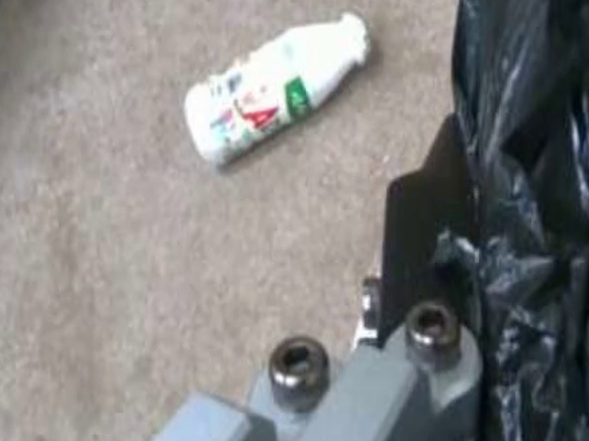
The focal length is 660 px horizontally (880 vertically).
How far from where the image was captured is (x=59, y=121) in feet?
2.034

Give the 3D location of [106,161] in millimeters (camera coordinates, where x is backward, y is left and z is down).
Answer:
(-584, 155, -38)

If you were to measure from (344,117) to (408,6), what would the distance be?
98 mm

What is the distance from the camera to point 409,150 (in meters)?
0.501

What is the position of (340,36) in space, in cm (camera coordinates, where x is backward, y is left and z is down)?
(-50.5, -3.6, -10.7)

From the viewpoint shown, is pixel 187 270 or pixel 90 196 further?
pixel 90 196

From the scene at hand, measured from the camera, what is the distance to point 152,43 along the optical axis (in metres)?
0.626

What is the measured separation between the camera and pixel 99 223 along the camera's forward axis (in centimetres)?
56.0

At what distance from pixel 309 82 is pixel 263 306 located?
131 mm

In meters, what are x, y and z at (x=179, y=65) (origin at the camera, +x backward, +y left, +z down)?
(-0.604, 0.100, -0.105)

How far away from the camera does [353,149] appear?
1.677ft

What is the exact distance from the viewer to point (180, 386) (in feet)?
1.579

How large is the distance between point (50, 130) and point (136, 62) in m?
0.086

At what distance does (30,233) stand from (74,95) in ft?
0.351

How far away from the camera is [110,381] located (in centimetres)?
50.0

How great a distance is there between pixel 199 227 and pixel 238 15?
0.166 m

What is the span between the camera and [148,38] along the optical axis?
0.629 meters

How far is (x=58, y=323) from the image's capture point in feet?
1.750

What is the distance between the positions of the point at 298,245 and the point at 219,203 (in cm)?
7.5
